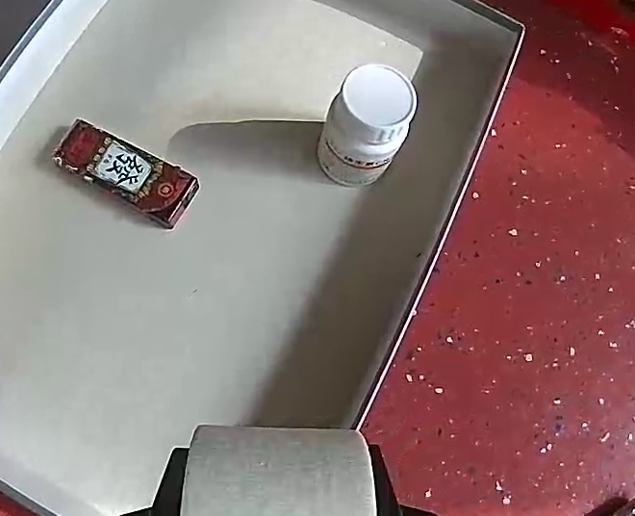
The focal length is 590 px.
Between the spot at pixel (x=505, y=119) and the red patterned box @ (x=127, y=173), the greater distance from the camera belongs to the spot at pixel (x=505, y=119).
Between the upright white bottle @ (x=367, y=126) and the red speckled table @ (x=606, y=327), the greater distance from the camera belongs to the red speckled table.
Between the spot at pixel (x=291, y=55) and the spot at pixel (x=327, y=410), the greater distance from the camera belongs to the spot at pixel (x=291, y=55).
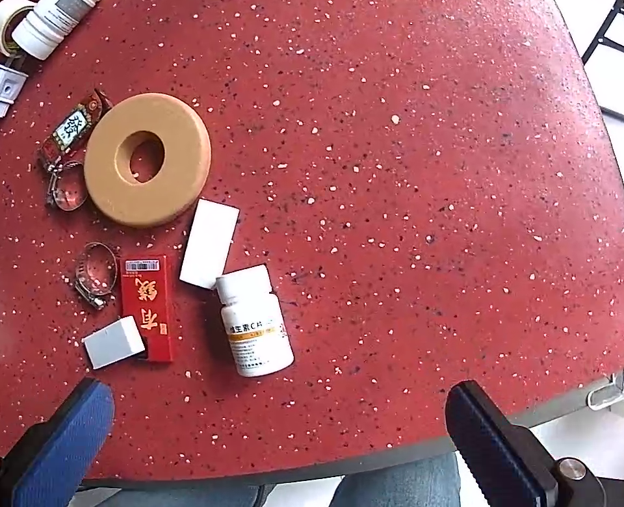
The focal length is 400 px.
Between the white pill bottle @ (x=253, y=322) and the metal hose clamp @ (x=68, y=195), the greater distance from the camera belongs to the metal hose clamp.
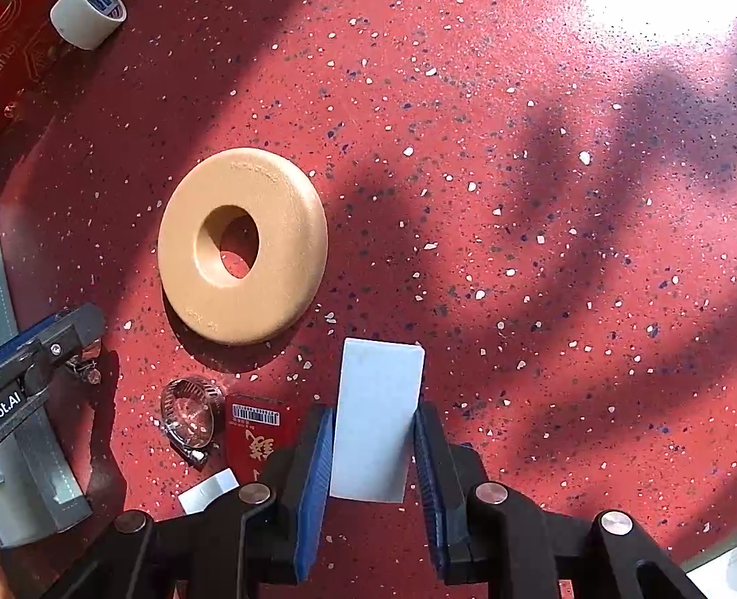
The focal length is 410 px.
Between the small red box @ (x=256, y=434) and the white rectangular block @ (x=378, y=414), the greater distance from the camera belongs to the small red box.
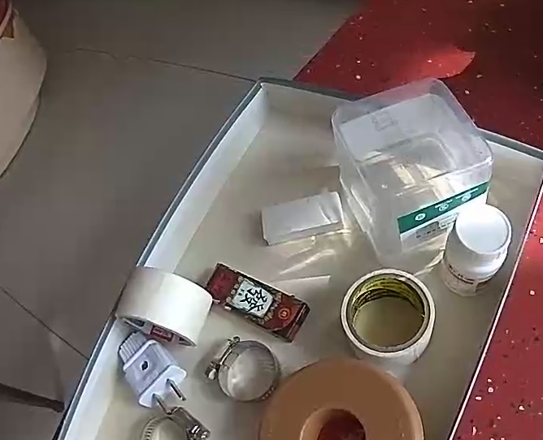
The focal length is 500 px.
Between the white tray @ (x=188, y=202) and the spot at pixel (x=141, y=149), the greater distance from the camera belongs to the spot at pixel (x=141, y=149).
